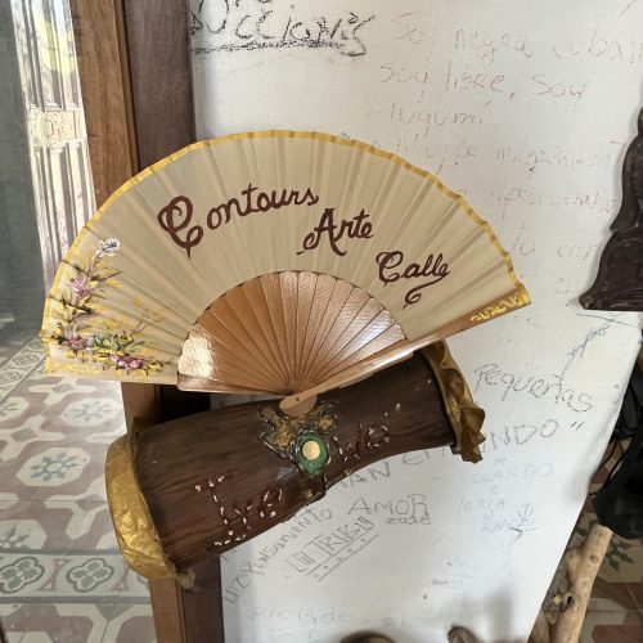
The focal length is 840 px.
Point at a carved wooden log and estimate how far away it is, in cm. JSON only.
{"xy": [273, 459], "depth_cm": 75.6}
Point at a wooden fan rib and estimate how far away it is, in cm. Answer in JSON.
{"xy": [289, 320], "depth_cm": 75.0}
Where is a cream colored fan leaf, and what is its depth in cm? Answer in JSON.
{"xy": [273, 270], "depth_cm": 73.0}
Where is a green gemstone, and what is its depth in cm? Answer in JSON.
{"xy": [311, 453], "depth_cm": 76.4}
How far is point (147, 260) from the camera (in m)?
0.700
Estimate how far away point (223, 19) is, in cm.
74.4
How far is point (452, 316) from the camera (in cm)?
74.0
